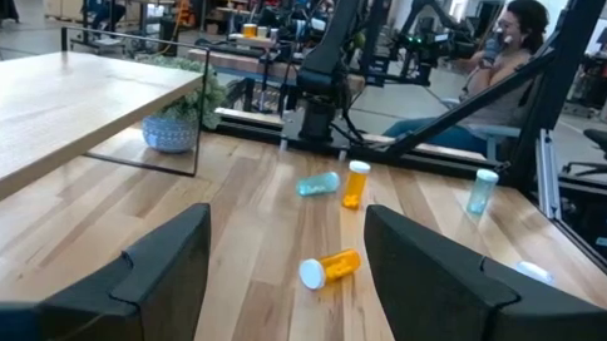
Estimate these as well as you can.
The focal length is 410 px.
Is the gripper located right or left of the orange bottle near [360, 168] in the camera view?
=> left
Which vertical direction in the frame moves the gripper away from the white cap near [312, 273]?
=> up
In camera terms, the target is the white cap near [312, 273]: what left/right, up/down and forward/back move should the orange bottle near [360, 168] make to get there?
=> 0.084 m left, 0.093 m down and 0.158 m back
